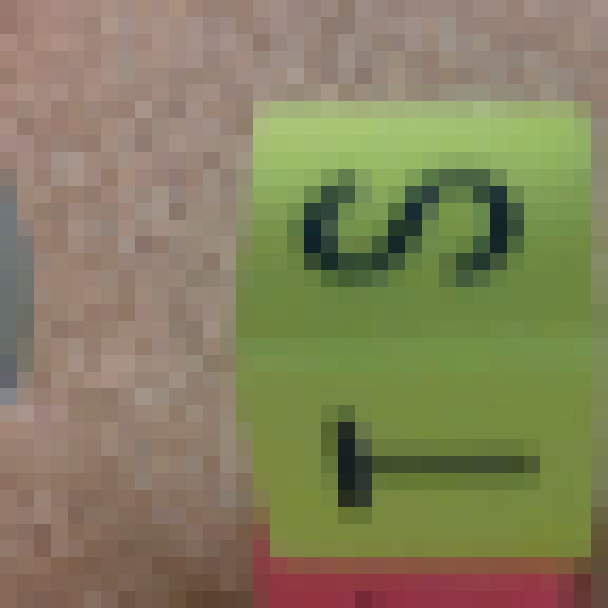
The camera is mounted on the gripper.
the depth at point (228, 177)? Report lengths in centimeters. Use a full sentence. Answer: Point (228, 177) has a depth from the camera of 28.1 cm.
the depth at point (177, 228)? Report lengths in centimeters. Use a full sentence. Answer: Point (177, 228) has a depth from the camera of 27.5 cm.
the depth at point (25, 8)? Report lengths in centimeters. Use a full sentence. Answer: Point (25, 8) has a depth from the camera of 31.2 cm.
the depth at point (396, 211)? Report lengths in centimeters. Use a full sentence. Answer: Point (396, 211) has a depth from the camera of 17.7 cm.
